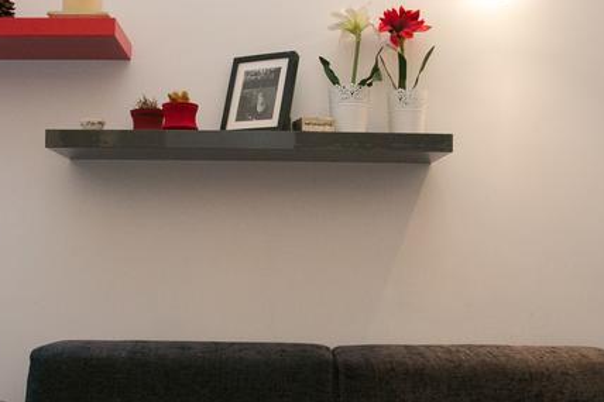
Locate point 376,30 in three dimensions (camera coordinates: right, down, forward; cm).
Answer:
(22, -52, 262)

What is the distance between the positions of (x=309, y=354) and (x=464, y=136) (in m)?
0.85

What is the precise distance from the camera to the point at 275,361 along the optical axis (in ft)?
7.45

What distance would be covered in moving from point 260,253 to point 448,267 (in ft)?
1.90

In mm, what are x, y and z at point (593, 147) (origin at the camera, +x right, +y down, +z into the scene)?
(890, -160, 2655)

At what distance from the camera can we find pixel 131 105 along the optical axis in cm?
260

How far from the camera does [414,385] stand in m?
2.26

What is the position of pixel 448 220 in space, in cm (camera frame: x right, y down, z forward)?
(45, 6, 262)

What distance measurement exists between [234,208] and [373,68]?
0.60m

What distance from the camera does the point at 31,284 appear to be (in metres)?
2.54

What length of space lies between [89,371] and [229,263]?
57 centimetres

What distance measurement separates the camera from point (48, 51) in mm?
2495

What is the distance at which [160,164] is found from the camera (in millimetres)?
2583

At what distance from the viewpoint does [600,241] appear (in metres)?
2.64

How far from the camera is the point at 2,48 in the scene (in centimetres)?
246

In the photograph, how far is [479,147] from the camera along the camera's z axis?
2642mm

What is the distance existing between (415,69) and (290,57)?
411mm

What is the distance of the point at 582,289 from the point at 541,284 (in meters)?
0.13
